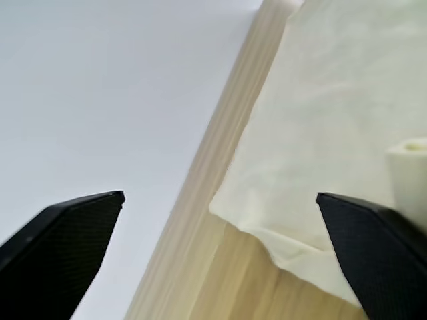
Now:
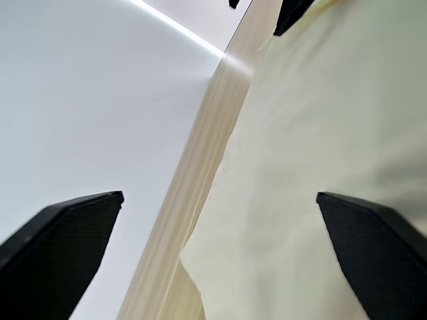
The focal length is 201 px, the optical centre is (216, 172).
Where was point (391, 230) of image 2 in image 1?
on the gripper
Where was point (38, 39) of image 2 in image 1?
out of view
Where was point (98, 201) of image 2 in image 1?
on the gripper
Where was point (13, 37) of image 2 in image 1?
out of view
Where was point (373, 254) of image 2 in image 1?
on the gripper
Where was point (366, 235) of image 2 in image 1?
on the gripper
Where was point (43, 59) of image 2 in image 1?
out of view
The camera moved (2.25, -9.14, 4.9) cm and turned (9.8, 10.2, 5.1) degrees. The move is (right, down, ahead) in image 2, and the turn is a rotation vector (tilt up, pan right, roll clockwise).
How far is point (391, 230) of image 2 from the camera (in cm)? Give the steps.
Same point in image 1: it moves with the camera, so can't triangulate
Depth ≈ 5.7 cm
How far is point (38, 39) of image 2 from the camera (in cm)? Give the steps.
Same point in image 1: out of view, so can't triangulate
Depth ≈ 54.4 cm
